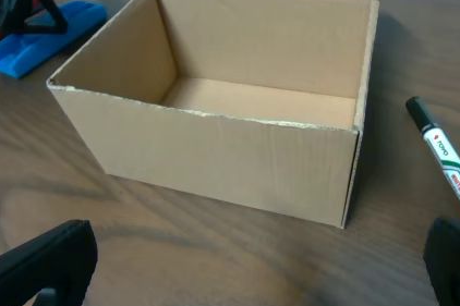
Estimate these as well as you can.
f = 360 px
From the hand's current position, the box near (209, 90) is to the left.
The forward distance from the fingertips along the tool axis to the box near (209, 90) is 25.0 cm.
